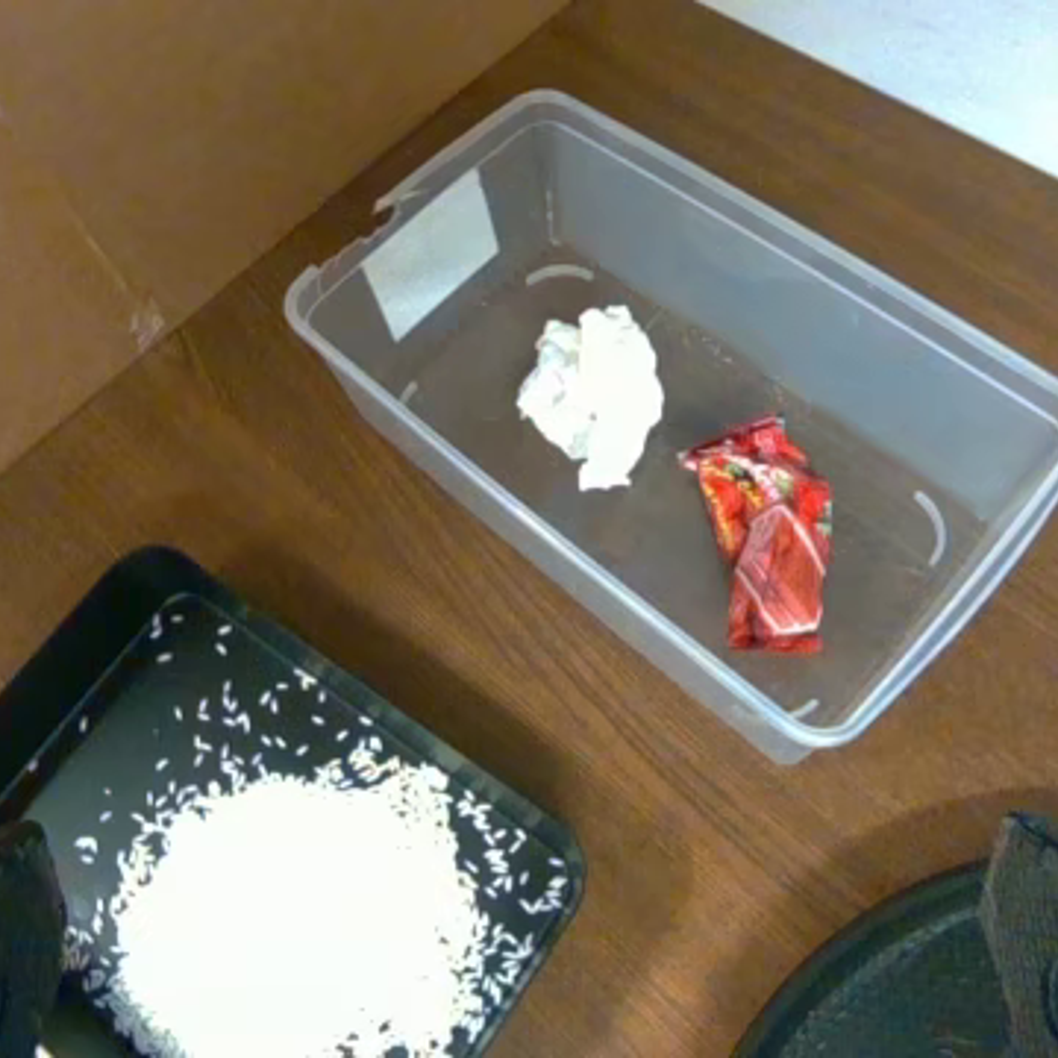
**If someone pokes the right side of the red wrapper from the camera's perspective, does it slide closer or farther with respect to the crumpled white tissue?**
closer

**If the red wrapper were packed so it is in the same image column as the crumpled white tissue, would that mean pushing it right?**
no

